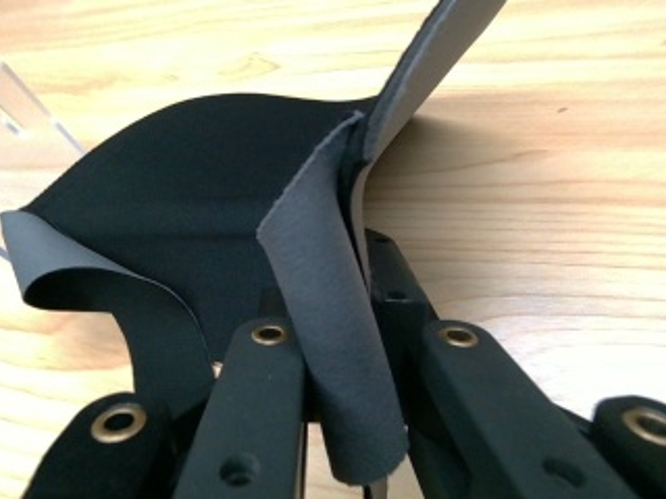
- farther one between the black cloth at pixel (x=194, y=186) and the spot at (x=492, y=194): The black cloth at pixel (x=194, y=186)
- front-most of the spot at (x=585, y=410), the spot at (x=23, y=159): The spot at (x=585, y=410)
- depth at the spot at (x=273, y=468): 0.049 metres
